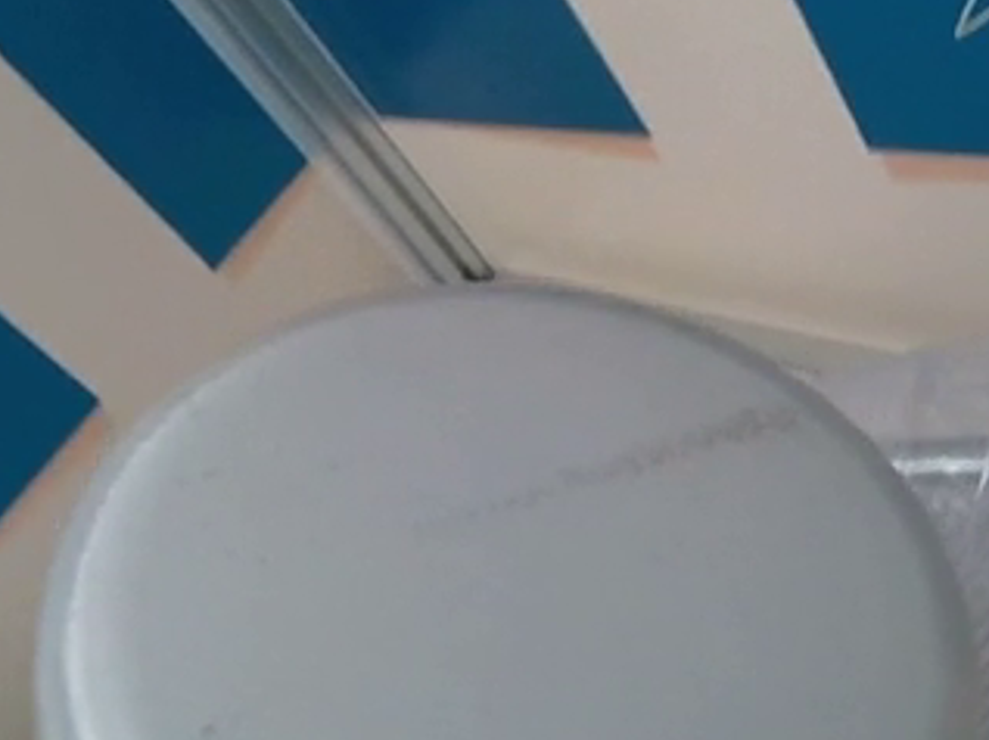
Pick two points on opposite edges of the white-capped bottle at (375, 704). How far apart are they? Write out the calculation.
True size ~ 4.2 cm
Edge pixels: (38, 704), (971, 704)
Apparent size = 971 - 38 = 933 px
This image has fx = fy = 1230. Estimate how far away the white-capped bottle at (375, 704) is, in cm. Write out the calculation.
Distance from the camera = focal length * true size / apparent size = 1230 * 4.2 / 933 = 5.5 cm
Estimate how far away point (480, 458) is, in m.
0.062
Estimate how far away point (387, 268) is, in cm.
86.1
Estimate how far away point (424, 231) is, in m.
0.848
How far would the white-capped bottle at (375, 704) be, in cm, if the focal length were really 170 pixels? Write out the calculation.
Distance from the camera = focal length * true size / apparent size = 170 * 4.2 / 933 = 0.8 cm
